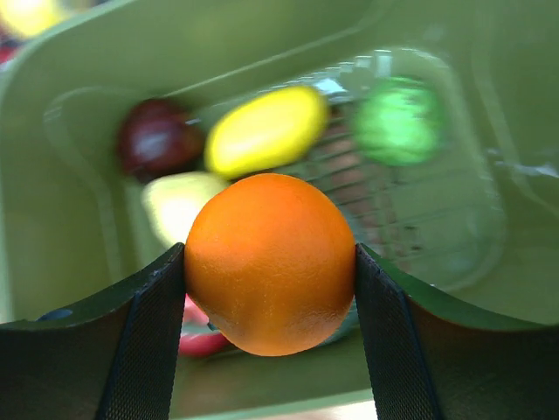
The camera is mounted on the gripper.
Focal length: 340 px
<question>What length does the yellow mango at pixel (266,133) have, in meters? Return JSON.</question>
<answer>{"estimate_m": 0.117}</answer>
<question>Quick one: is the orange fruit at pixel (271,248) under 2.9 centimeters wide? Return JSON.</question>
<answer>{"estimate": false}</answer>
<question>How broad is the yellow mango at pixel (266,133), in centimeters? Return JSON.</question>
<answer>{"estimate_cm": 6.4}</answer>
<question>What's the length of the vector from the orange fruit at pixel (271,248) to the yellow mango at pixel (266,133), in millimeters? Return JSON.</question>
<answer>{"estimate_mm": 194}</answer>
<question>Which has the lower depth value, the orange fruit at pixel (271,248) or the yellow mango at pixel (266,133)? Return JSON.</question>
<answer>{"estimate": "orange fruit"}</answer>
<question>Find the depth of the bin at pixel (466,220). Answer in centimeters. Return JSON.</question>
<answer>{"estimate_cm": 30.3}</answer>
